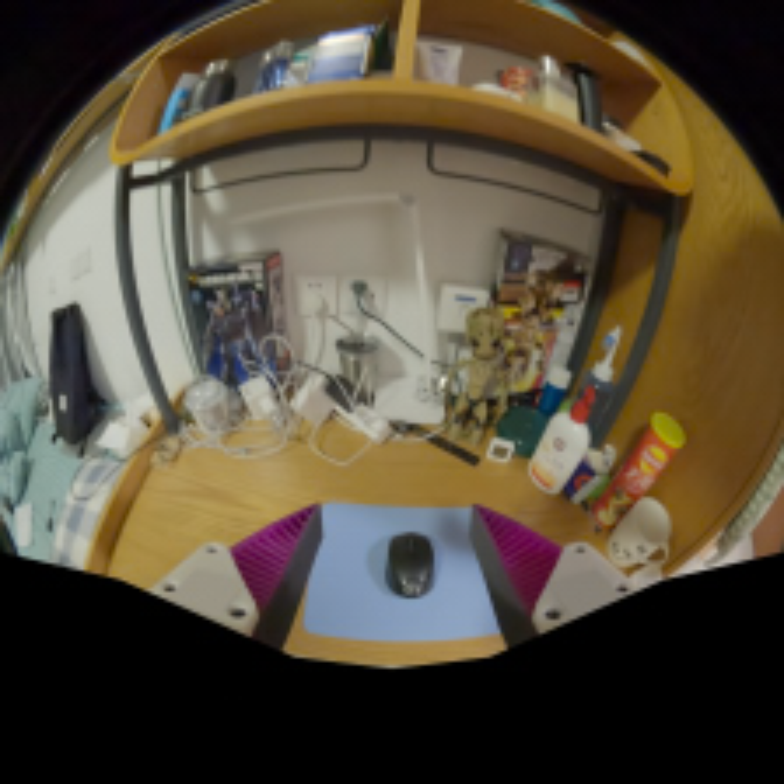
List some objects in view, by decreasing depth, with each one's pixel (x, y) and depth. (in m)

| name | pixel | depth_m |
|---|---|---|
| wooden figurine | [484, 400] | 0.553 |
| white power strip | [369, 421] | 0.550 |
| white glue bottle | [561, 446] | 0.415 |
| black computer mouse | [411, 558] | 0.335 |
| blue mouse pad | [348, 596] | 0.325 |

